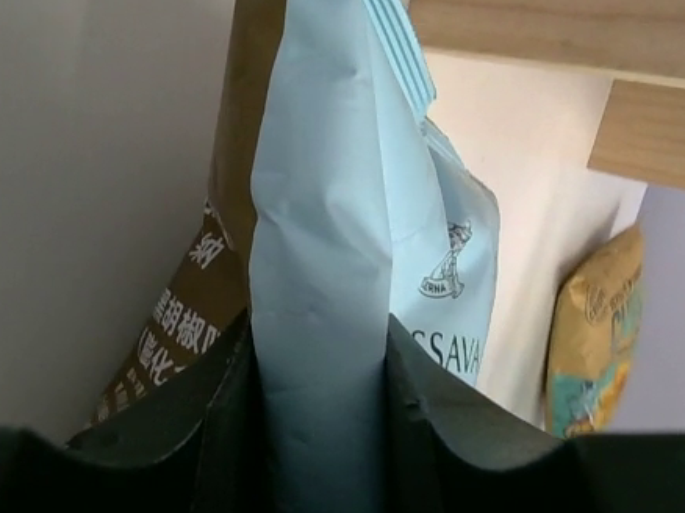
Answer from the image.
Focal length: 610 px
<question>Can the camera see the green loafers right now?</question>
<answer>nope</answer>
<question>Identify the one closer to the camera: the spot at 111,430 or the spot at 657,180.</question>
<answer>the spot at 111,430</answer>
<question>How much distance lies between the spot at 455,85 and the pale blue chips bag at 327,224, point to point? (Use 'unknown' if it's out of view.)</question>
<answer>26.1 cm</answer>
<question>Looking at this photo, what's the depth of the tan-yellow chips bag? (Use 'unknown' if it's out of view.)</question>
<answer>65.2 cm</answer>
